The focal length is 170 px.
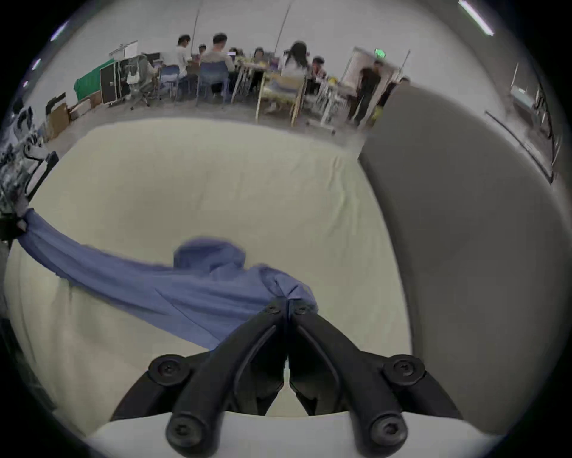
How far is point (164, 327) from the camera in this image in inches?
7.54

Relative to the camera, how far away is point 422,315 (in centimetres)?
30.3

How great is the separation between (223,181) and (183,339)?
1.374 feet

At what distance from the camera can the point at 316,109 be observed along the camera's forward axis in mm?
2818

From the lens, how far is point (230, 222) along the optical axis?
0.40 metres

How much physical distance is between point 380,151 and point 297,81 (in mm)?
1813

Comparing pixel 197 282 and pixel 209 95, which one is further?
pixel 209 95

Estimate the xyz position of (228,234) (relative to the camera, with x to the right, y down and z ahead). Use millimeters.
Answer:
(-132, 12, 378)

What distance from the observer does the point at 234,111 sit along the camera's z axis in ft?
6.76

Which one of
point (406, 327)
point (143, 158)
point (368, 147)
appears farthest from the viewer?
point (368, 147)

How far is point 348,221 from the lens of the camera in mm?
496

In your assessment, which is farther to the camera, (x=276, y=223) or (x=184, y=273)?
(x=276, y=223)

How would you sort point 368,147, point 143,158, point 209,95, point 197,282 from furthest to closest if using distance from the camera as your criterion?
point 209,95 → point 368,147 → point 143,158 → point 197,282

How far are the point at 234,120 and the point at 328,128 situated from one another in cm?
142.0

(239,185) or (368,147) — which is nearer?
(239,185)

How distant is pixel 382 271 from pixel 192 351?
0.49 metres

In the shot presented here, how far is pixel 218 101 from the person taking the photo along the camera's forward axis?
2267mm

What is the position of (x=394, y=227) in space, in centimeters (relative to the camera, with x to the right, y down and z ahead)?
(36.5, -0.8, 49.6)

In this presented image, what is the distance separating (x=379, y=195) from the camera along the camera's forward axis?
60.4 centimetres

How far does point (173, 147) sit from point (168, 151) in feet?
0.11

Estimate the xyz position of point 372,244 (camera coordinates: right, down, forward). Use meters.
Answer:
(0.260, 0.044, 0.466)

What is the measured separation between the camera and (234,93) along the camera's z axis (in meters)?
2.20

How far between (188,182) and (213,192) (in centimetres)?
9.5
